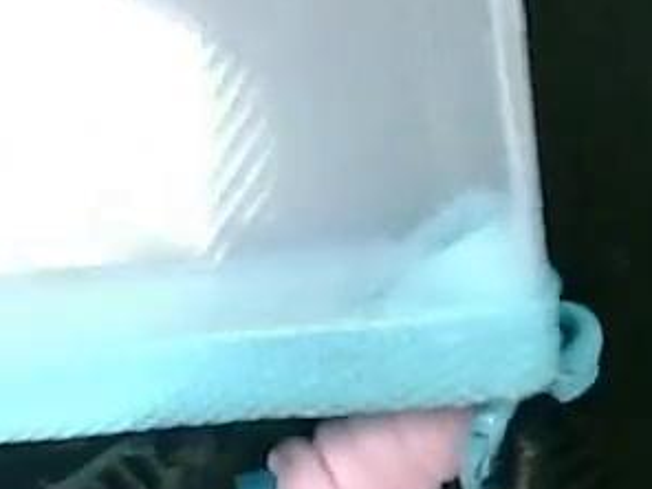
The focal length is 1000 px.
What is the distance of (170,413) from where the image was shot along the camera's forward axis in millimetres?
121

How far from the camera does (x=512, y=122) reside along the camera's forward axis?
0.387 feet

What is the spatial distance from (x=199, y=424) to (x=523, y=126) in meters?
0.05

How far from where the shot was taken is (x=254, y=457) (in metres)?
0.13

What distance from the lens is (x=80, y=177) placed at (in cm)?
12.6

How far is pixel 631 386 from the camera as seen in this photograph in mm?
131

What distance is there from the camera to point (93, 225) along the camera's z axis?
0.13 m

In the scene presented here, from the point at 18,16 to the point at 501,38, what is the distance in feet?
0.19

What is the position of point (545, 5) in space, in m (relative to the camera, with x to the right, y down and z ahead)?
(0.025, -0.027, 0.118)

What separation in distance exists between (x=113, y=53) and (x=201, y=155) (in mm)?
16

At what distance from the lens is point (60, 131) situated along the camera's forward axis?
4.90 inches

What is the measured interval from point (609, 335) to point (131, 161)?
6.5 centimetres

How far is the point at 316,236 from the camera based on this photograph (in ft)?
0.40

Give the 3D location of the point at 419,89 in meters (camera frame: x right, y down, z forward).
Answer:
(0.011, -0.018, 0.118)

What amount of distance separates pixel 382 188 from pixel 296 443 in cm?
3.4

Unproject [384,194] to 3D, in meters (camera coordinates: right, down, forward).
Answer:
(0.007, -0.006, 0.120)

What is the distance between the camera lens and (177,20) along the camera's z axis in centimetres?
11.9

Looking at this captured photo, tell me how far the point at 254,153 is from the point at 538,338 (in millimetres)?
40
